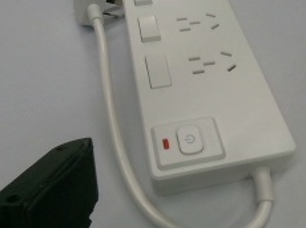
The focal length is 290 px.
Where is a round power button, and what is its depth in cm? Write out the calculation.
Location: (189, 139)
Endpoints: (179, 141), (201, 137)
Size in pixels = sqrt((201 - 179)^2 + (141 - 137)^2) = 22 px
Physical size ≈ 1.3 cm
Distance from the camera = focal length * physical size / size in pixels = 290 * 1.3 / 22 = 17.1 cm
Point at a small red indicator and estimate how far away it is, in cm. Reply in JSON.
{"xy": [165, 146], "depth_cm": 16.2}
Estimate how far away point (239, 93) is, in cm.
18.7
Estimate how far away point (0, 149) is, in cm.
18.9
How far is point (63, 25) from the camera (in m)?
0.254
